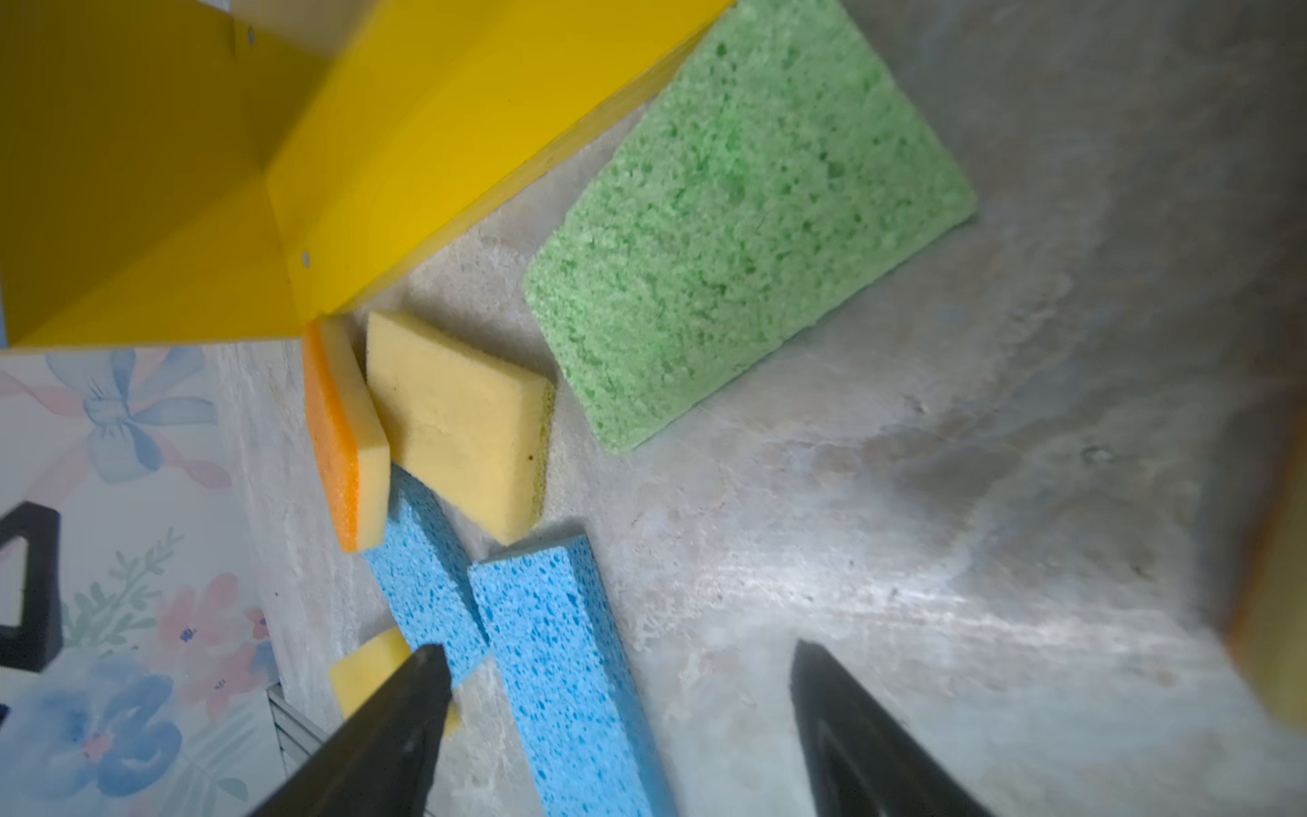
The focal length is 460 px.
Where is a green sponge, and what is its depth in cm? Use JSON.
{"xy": [783, 180], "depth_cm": 11.1}
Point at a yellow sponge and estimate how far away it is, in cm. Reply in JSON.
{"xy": [369, 665], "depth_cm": 29.1}
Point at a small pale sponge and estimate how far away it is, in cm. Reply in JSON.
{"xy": [465, 410], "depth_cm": 19.6}
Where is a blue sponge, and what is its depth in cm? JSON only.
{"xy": [587, 739], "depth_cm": 19.3}
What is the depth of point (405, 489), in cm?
25.2
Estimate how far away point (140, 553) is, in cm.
48.1
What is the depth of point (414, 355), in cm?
21.2
